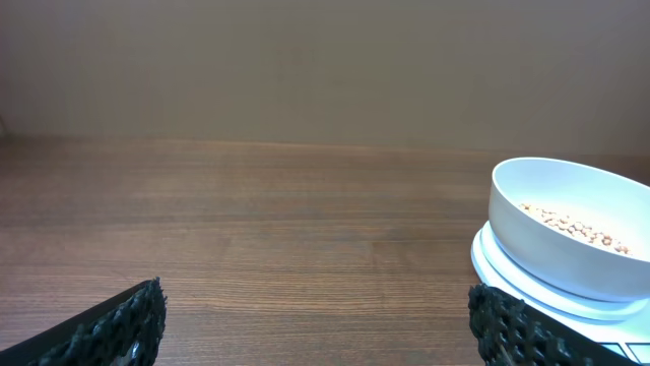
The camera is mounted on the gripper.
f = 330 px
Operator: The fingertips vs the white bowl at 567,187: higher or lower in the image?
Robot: lower
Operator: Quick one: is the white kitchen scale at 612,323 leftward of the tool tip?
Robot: no
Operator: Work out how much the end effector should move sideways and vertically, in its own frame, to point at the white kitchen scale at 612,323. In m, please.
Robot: right: 0.241, down: 0.154
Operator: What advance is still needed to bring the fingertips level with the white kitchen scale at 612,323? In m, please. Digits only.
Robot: 0.124
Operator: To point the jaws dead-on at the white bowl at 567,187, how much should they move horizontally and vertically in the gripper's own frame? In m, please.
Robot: right: 0.271, down: 0.093
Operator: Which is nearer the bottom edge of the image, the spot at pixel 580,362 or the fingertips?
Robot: the spot at pixel 580,362
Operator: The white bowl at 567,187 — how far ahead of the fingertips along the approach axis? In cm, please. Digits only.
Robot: 25.8
